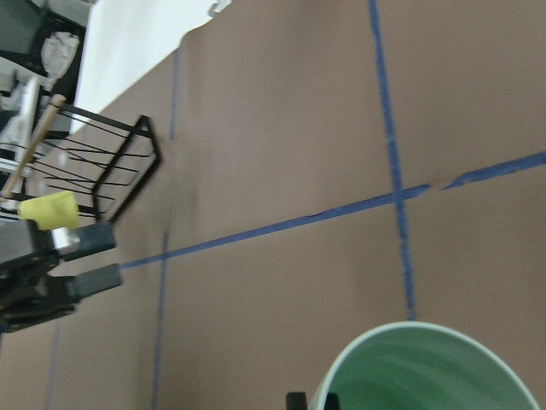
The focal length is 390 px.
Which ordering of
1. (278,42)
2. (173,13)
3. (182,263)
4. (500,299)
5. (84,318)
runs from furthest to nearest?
(173,13)
(84,318)
(182,263)
(278,42)
(500,299)

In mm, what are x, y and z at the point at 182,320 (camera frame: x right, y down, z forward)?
(-126, 161, 542)

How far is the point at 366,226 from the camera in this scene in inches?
15.28

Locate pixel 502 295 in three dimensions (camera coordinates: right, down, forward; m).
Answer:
(0.175, 0.070, 0.302)

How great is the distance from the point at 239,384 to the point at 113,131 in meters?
0.56

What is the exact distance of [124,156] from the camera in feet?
2.42

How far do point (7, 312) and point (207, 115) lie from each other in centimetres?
35.7

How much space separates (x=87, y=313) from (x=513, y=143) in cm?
71.1

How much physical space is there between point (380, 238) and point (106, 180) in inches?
23.10

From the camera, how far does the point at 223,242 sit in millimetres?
519

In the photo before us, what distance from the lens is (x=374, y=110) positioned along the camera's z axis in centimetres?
40.8

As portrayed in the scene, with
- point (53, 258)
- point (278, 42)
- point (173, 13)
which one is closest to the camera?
point (53, 258)

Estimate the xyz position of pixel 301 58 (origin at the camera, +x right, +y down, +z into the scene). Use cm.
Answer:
(3.4, -18.1, 49.1)

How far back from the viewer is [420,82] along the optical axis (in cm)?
38.2

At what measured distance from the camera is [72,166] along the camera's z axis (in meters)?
0.89

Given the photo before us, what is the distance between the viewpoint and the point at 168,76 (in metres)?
0.70

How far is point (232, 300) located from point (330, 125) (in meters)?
0.24

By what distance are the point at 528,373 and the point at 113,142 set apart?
75.3 centimetres

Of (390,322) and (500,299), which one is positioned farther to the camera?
(390,322)

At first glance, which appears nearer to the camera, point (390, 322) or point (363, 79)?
point (390, 322)

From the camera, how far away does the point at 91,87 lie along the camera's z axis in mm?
1206

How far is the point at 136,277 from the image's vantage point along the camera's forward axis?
0.64 m
